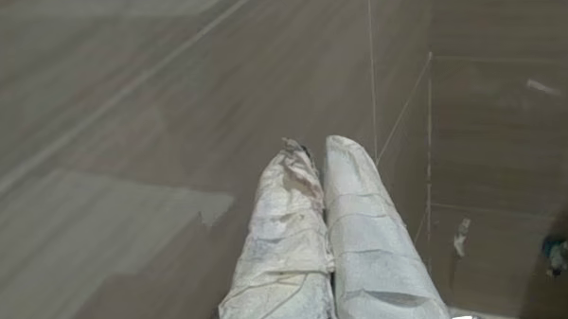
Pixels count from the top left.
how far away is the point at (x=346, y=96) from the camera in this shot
67.8 cm.

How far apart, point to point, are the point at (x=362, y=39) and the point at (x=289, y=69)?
Estimated: 20.9 cm.

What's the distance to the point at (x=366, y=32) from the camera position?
The depth is 72.0 cm.

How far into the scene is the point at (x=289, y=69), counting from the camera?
It's 52.5 cm away.

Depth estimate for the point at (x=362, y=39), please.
Estimated at 70.7 cm.

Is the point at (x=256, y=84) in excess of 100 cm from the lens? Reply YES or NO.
NO

